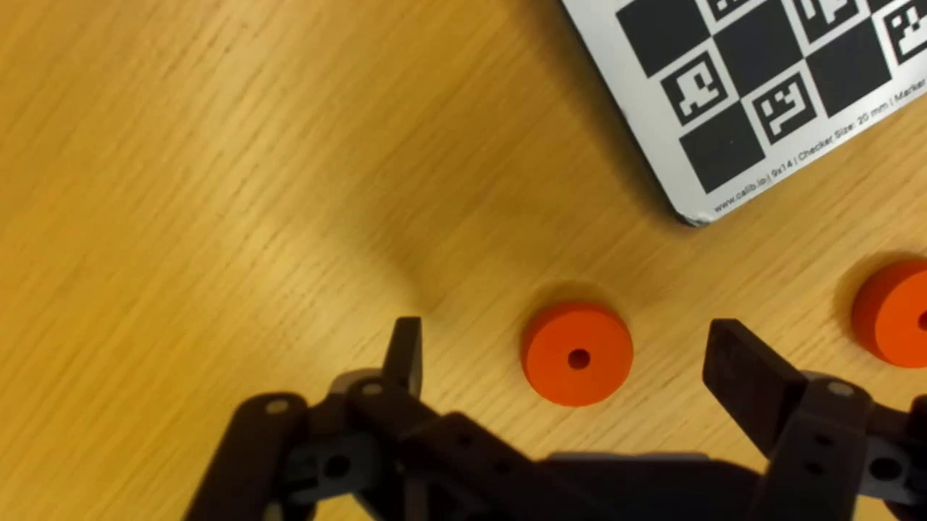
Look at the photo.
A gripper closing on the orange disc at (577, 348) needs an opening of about 35 millimetres.
